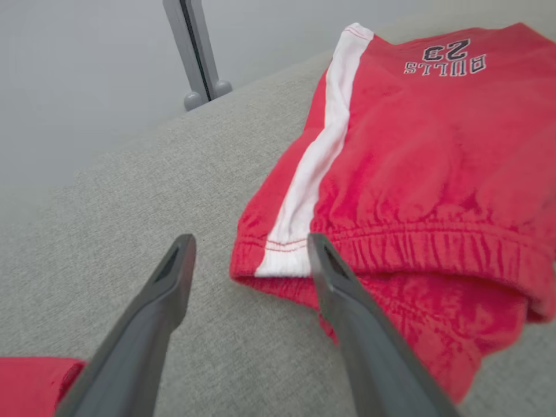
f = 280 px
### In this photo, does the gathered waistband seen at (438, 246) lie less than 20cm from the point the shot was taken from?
Yes

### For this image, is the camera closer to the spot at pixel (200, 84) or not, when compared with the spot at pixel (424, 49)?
No

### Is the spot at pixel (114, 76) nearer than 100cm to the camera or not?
Yes

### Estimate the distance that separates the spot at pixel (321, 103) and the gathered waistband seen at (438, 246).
About 15.5cm

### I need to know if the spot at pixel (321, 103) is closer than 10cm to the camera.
No

